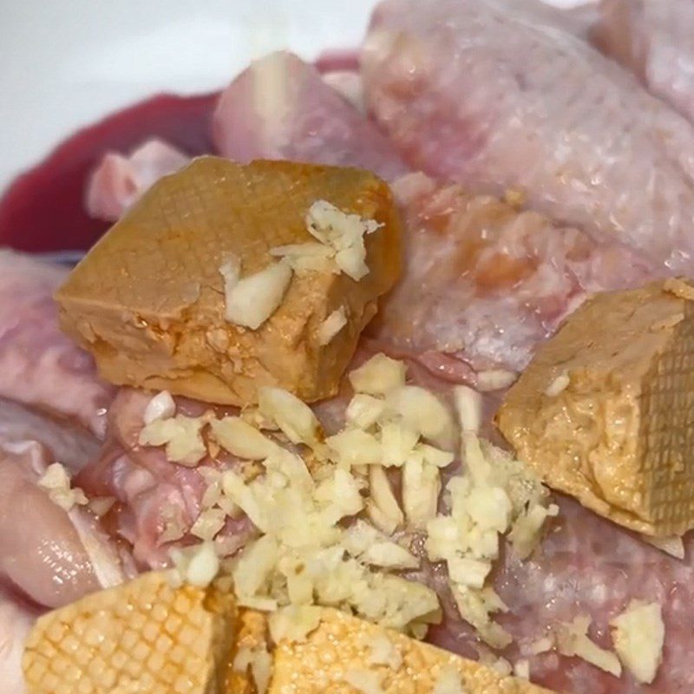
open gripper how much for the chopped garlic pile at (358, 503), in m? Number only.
0.045
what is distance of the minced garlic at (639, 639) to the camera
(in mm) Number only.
174
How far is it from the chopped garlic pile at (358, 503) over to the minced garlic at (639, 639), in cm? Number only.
3.5
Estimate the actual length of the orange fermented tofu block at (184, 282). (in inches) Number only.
1.6
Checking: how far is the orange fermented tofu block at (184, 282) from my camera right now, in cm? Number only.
17.8
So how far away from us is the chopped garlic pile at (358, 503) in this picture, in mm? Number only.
171
